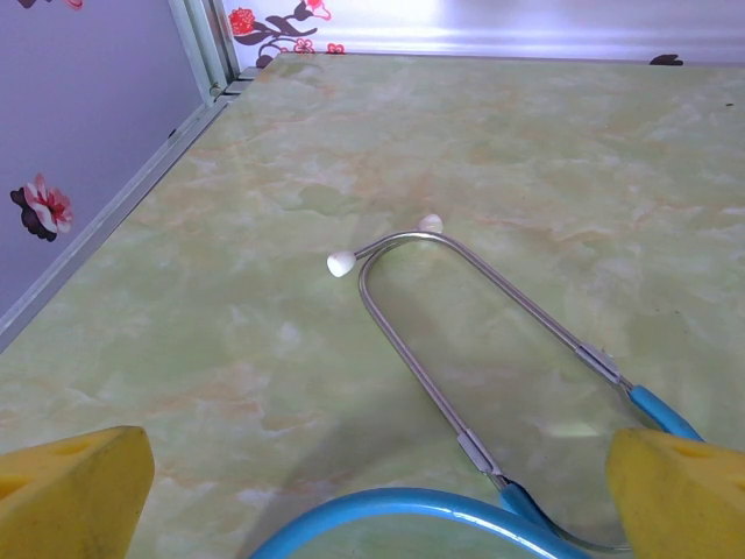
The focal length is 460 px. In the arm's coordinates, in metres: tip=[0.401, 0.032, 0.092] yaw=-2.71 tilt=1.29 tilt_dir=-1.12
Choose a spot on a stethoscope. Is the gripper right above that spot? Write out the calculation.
Stethoscope: pixel (368, 503)
Where the gripper would land: (390, 533)
Offset right in the image ≈ -0.007 m
Offset up in the image ≈ 0.006 m
Image right, in the arm's axes = (cos(yaw), sin(yaw)) = (cos(-2.71), sin(-2.71)) = (-0.908, -0.418)
Image up, in the arm's axes = (-sin(yaw), cos(yaw)) = (0.418, -0.908)
Move = offset right × image right + offset up × image up = -0.007 × (-0.908, -0.418) + 0.006 × (0.418, -0.908) = (0.009, -0.003) m
Target = tip + move = (0.401, 0.032) + (0.009, -0.003) = (0.410, 0.029) m
Length of the move = √(0.009² + (-0.003)²) = 0.009 m
Lined up (within 0.02 m)? 0.009 < 0.02, so yes
